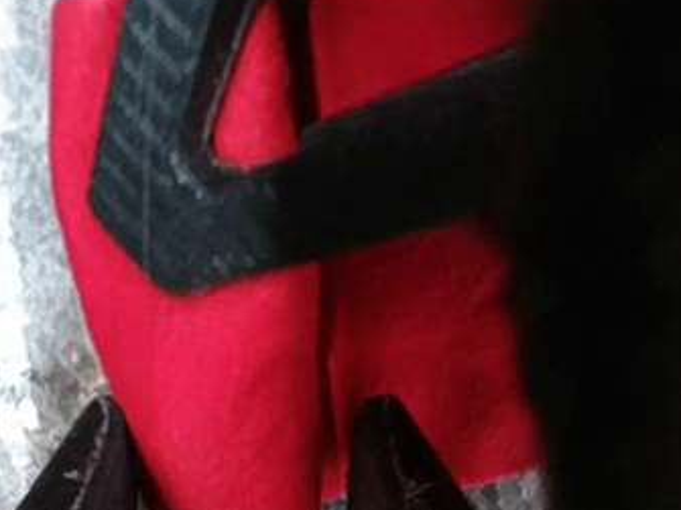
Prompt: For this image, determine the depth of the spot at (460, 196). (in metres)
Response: 0.05 metres

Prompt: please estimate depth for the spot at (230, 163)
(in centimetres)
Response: 7 centimetres

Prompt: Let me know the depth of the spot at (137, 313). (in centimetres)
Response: 8 centimetres

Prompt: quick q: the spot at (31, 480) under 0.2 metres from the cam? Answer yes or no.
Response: Yes

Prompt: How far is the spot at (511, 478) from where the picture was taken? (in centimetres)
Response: 12 centimetres

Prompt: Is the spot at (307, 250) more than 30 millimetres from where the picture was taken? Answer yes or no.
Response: Yes

